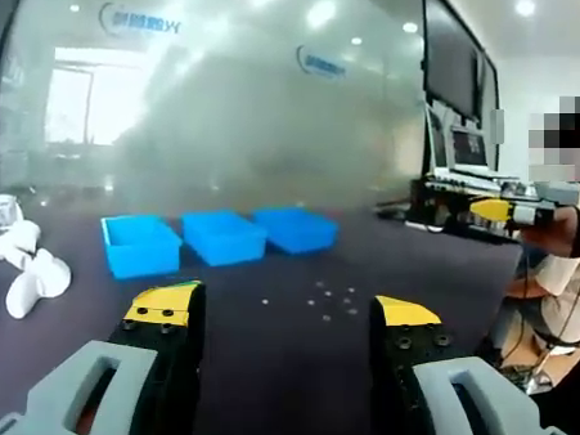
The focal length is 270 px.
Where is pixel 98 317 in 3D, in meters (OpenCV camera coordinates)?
(-0.220, 0.128, 0.248)

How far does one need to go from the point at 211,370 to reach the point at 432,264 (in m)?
0.45

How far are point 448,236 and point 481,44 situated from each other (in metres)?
2.90

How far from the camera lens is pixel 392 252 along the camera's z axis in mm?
560

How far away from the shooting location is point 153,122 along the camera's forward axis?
0.61 m

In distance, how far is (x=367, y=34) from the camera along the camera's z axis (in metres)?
0.97

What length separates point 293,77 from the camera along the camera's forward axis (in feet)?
2.69

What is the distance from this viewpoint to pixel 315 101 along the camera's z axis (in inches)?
35.42

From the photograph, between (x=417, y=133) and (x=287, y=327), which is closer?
(x=287, y=327)

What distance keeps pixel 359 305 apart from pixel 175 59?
707 mm

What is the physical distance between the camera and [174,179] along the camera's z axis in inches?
27.19

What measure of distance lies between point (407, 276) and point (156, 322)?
0.45 metres

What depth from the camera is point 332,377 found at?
8.79 inches

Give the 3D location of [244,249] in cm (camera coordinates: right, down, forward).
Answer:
(-7.8, 5.6, 47.2)

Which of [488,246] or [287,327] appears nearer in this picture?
[287,327]

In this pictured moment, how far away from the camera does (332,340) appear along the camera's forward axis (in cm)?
28.1

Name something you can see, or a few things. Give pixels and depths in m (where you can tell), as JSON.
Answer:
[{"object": "frosted glass wall", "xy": [230, 107]}, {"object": "dark table", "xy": [295, 345], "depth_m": 0.271}]

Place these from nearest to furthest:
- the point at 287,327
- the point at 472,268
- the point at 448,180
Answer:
the point at 287,327, the point at 472,268, the point at 448,180
